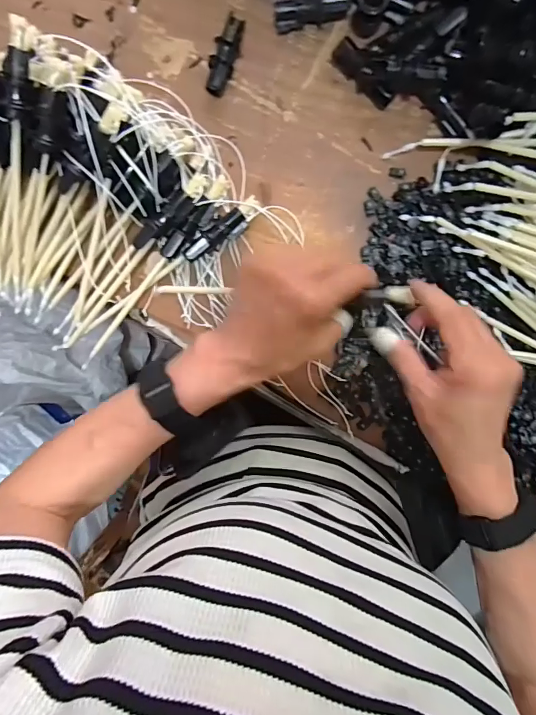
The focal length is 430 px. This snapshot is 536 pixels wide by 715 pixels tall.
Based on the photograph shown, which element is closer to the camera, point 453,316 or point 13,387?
point 453,316

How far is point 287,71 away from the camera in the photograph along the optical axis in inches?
15.71

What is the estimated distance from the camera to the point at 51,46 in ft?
1.297

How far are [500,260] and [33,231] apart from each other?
41.6 cm

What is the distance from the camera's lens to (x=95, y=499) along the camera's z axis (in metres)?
0.317

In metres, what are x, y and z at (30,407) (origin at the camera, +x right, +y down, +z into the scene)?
(-0.373, 0.079, 0.675)

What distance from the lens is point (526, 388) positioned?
0.394m

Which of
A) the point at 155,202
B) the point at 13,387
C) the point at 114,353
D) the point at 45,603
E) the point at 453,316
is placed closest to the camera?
the point at 45,603

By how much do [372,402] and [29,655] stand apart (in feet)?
1.059

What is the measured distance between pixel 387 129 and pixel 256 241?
15.9cm

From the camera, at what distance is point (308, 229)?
0.414 m

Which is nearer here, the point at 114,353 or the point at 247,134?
the point at 247,134

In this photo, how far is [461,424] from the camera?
28.7cm

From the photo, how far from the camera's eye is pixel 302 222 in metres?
0.414

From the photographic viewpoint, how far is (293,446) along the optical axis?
0.414 m

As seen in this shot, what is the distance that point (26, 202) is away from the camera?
1.246ft

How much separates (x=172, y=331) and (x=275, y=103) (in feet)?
0.778

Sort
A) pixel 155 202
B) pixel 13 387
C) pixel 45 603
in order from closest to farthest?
1. pixel 45 603
2. pixel 155 202
3. pixel 13 387

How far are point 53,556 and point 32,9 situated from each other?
18.86 inches

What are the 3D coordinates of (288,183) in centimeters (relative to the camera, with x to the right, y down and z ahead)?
(1.9, -16.6, 41.0)

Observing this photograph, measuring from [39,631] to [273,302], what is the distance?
0.212 meters

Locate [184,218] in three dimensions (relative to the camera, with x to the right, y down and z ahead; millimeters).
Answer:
(-75, -125, 385)
